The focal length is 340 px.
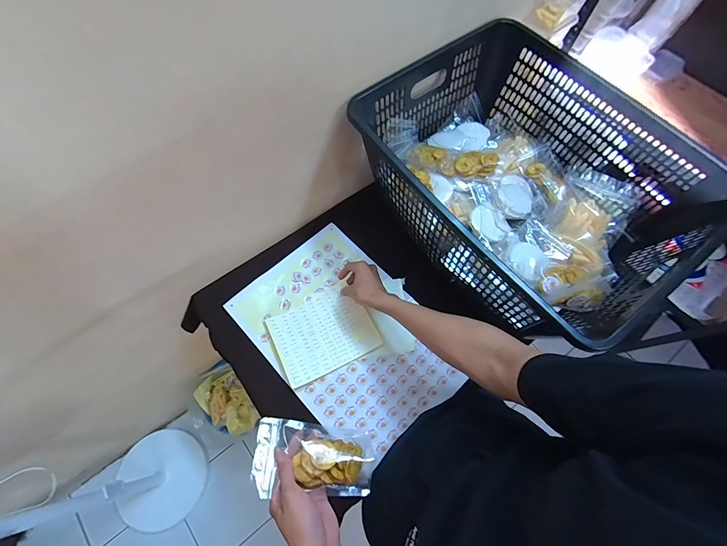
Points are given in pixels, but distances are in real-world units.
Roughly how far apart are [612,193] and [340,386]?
2.167 ft

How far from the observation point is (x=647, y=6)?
34.70 inches

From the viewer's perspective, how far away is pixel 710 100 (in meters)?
0.941

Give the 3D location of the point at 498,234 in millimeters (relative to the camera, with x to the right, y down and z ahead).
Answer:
(260, -75, 647)

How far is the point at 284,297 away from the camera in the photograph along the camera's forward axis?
773 mm

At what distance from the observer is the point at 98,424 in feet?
3.115

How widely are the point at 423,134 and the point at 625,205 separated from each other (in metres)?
0.442

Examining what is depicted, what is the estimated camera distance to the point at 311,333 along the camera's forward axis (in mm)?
738

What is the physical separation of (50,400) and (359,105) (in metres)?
0.971

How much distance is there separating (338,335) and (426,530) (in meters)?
0.415

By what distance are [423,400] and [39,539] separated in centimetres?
155.3

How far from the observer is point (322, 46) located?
0.667 meters

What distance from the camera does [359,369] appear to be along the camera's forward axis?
715 mm

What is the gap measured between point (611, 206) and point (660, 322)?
1260 mm

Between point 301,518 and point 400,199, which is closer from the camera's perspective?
point 301,518

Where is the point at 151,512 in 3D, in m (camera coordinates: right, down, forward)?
(-0.780, 0.877, 1.236)

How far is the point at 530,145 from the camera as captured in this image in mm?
774

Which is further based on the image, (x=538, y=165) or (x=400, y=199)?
(x=538, y=165)

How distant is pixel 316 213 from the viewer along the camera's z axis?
84.4 cm

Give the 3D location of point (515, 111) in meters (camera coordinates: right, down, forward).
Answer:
(0.351, -0.372, 0.777)

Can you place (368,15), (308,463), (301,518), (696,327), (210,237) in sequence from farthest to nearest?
(696,327) → (210,237) → (368,15) → (308,463) → (301,518)

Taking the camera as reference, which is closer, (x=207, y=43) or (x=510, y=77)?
(x=207, y=43)

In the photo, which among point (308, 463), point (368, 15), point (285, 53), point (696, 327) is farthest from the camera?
point (696, 327)
